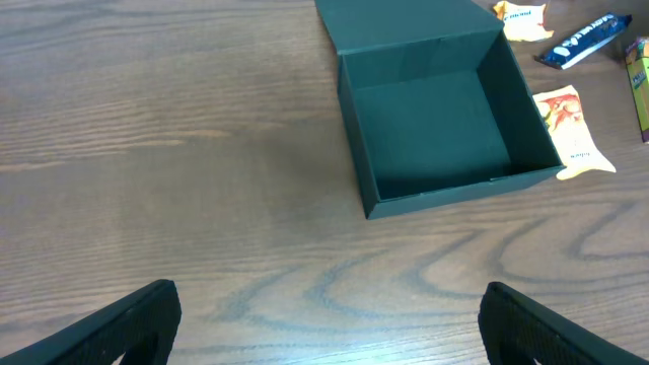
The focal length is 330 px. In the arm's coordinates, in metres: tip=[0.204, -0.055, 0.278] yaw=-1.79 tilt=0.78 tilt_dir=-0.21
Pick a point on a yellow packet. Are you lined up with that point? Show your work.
Yellow packet: pixel (582, 157)
Spot straight below the gripper: (326, 295)
Gap right in the picture ~ 0.303 m
Gap up in the picture ~ 0.157 m
Picture right, in the arm's axes = (cos(yaw), sin(yaw)) = (cos(-1.79), sin(-1.79)) = (-0.217, -0.976)
Picture up, in the arm's axes = (-sin(yaw), cos(yaw)) = (0.976, -0.217)
Move = gap right * picture right + gap up * picture up = 0.303 * (-0.217, -0.976) + 0.157 * (0.976, -0.217) = (0.087, -0.330) m
Goal = tip + move = (0.204, -0.055) + (0.087, -0.330) = (0.291, -0.385) m
Length of the move = sqrt(0.087**2 + (-0.330)**2) = 0.341 m
Lined up (within 0.02 m)? 0.341 >= 0.02, so no
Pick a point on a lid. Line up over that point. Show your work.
Lid: pixel (368, 24)
Spot straight below the gripper: (326, 295)
Gap right in the picture ~ 0.050 m
Gap up in the picture ~ 0.321 m
Picture right, in the arm's axes = (cos(yaw), sin(yaw)) = (cos(-1.79), sin(-1.79)) = (-0.217, -0.976)
Picture up, in the arm's axes = (-sin(yaw), cos(yaw)) = (0.976, -0.217)
Move = gap right * picture right + gap up * picture up = 0.050 * (-0.217, -0.976) + 0.321 * (0.976, -0.217) = (0.302, -0.118) m
Goal = tip + move = (0.204, -0.055) + (0.302, -0.118) = (0.506, -0.173) m
Length of the move = sqrt(0.302**2 + (-0.118)**2) = 0.324 m
Lined up to begin with (within 0.02 m)? 0.324 >= 0.02, so no
